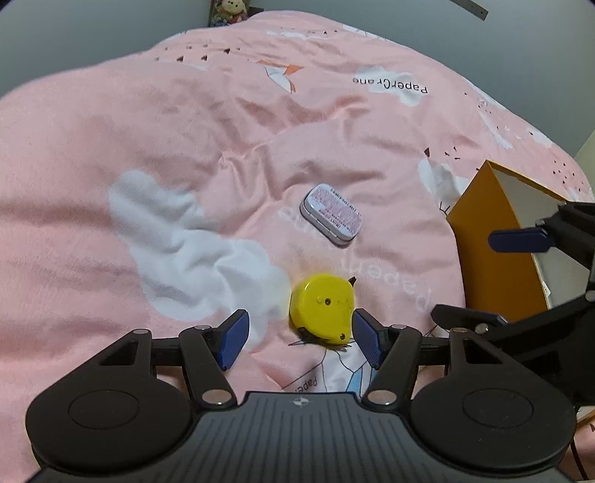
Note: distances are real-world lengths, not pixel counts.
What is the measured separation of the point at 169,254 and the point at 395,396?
0.163 m

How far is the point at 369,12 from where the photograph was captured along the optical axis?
56.65 inches

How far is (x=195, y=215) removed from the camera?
202 mm

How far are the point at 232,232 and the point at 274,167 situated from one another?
8.4cm

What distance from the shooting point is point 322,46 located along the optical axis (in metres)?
0.553

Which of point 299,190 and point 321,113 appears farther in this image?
point 321,113

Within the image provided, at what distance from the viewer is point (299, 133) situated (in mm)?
312

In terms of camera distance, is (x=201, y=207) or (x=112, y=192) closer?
(x=112, y=192)

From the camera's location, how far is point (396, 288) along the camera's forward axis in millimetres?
248

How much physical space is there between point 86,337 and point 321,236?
0.677 ft

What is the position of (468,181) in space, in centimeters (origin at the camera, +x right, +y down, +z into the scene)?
(25.3, -9.0, 35.5)

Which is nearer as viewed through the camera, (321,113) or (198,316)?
(198,316)

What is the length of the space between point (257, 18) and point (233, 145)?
909 mm

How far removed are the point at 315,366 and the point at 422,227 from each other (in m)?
0.188

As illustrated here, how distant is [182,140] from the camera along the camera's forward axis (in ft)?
0.644

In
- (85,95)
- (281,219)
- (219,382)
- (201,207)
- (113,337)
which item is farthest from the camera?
(281,219)

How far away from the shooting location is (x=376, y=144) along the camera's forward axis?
335 millimetres

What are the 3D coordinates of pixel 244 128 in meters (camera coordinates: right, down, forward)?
(-0.057, -0.121, 0.283)

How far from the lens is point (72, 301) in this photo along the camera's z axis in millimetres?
89

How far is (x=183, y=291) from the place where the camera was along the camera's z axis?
0.527ft

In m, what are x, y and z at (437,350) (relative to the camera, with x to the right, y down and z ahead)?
(0.051, 0.039, 0.088)

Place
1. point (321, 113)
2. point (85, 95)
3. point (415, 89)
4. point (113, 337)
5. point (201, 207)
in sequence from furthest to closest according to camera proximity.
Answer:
1. point (415, 89)
2. point (321, 113)
3. point (201, 207)
4. point (85, 95)
5. point (113, 337)

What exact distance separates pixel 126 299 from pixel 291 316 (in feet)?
0.412
